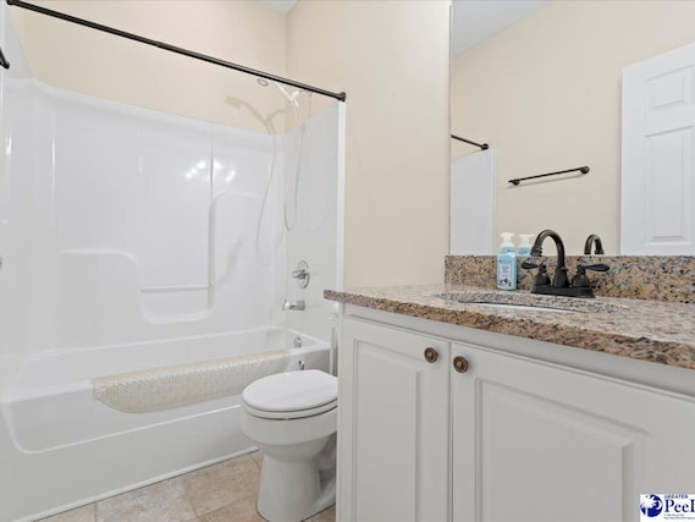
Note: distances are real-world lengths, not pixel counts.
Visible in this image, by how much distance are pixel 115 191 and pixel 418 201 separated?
1.74 m

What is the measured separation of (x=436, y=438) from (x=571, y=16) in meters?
1.28

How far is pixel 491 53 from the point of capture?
136cm

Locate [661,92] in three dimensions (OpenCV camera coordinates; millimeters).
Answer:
(800, -431, 974)

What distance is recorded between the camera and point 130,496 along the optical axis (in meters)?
1.45

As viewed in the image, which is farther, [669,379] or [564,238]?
[564,238]

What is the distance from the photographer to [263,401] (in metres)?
1.32

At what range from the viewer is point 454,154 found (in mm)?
1476

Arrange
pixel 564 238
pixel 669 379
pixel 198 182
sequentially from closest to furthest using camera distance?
pixel 669 379, pixel 564 238, pixel 198 182

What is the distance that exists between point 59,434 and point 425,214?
1.69 metres

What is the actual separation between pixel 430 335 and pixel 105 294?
1977 mm

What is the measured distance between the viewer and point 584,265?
106 cm

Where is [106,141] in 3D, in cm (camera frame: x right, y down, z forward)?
(-140, -69, 206)

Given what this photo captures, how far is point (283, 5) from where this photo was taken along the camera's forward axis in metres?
2.63

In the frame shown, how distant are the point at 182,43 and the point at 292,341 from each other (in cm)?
203

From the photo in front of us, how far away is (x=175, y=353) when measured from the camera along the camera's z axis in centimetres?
223

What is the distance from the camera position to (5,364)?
4.71 ft

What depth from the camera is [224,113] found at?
2448 mm

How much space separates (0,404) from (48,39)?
1.85 m

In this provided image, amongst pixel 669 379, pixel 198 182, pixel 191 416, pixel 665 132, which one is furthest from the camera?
pixel 198 182

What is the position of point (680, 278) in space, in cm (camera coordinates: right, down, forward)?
(80, 4, 92)

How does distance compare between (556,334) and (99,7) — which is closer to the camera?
(556,334)

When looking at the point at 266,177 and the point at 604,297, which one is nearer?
the point at 604,297
